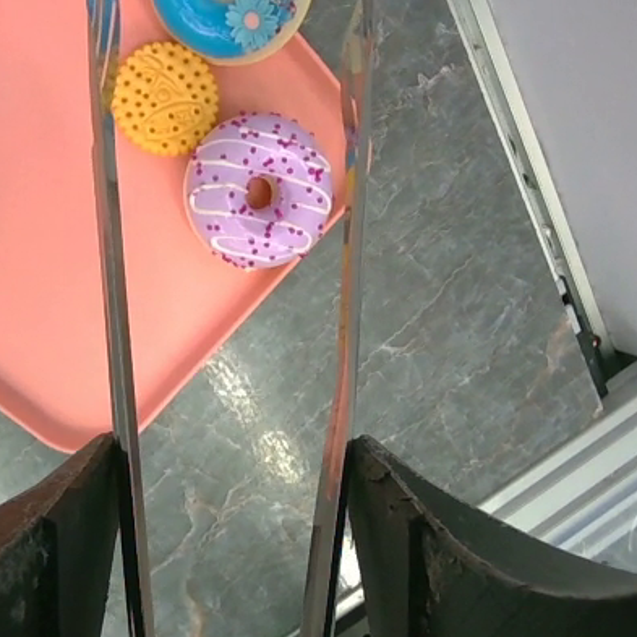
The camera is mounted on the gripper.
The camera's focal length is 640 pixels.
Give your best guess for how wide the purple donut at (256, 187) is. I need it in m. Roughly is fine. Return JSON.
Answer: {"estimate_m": 0.07}
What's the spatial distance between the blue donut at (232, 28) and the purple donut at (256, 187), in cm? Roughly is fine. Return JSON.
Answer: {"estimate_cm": 7}
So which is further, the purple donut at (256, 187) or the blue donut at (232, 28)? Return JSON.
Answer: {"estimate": "purple donut"}
